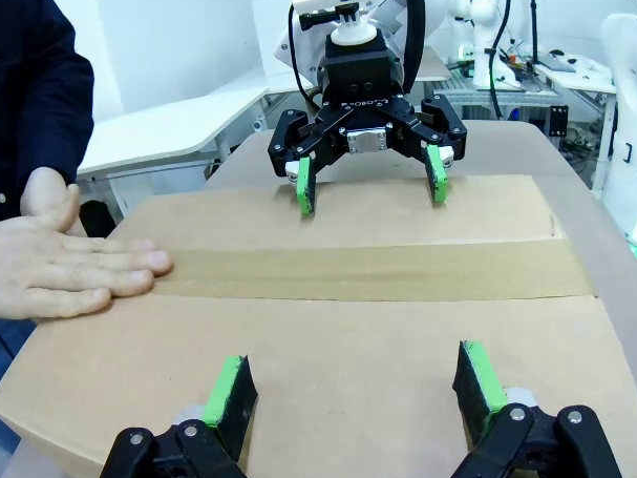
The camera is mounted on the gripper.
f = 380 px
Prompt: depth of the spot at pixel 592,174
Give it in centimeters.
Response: 205.1 cm

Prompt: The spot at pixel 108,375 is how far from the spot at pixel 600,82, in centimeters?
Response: 197.8 cm

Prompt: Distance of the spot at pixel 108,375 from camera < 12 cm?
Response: no

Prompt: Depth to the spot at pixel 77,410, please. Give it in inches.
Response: 5.9 in

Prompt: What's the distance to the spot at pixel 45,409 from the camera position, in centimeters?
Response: 15.1 cm

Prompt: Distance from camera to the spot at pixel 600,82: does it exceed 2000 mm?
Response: no

